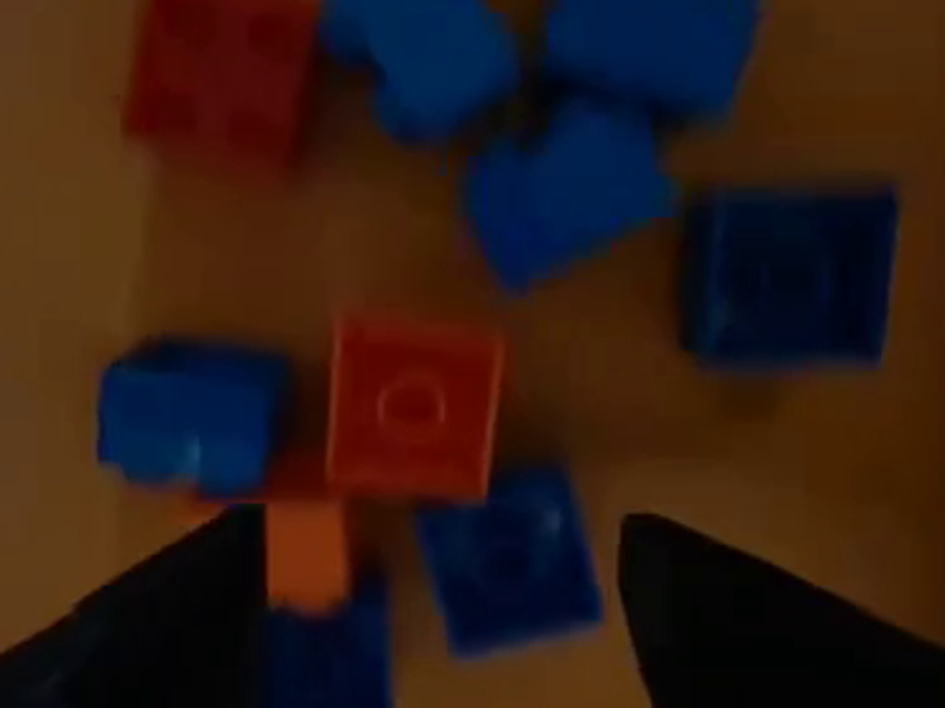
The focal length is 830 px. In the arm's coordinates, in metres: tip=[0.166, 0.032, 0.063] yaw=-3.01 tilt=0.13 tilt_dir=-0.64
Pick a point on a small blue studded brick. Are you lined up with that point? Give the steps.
Small blue studded brick: at (192, 394)
Where the gripper would land: (453, 421)
Error right in the image ≈ -0.048 m
Error up in the image ≈ 0.006 m
Image right, in the arm's axes = (cos(yaw), sin(yaw)) = (cos(-3.01), sin(-3.01)) = (-0.991, -0.131)
Image up, in the arm's axes = (-sin(yaw), cos(yaw)) = (0.131, -0.991)
Move = error right · image right + error up · image up = -0.048 · (-0.991, -0.131) + 0.006 · (0.131, -0.991) = (0.048, 0.000) m
Goal = tip + move = (0.166, 0.032) + (0.048, 0.000) = (0.214, 0.032) m
Distance to move = √(0.048² + 0.000²) = 0.048 m
Lined up (within 0.02 m)? 0.048 ≥ 0.02, so no
